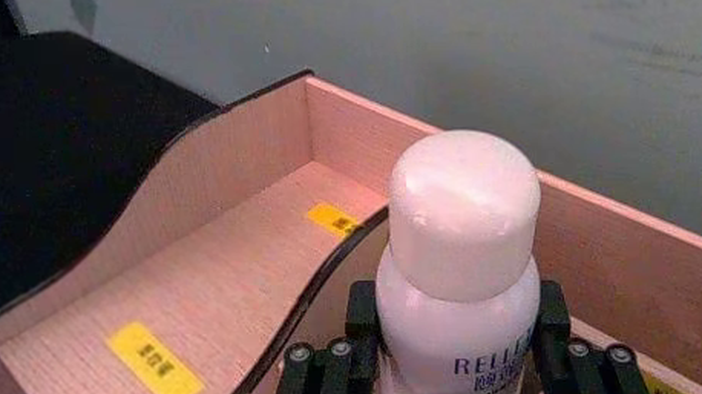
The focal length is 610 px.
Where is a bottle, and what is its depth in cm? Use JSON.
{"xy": [455, 275], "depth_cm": 13.1}
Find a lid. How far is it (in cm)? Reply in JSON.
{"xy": [463, 186], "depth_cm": 12.8}
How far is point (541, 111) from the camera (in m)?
0.356
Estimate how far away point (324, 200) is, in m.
0.323
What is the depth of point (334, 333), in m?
0.231
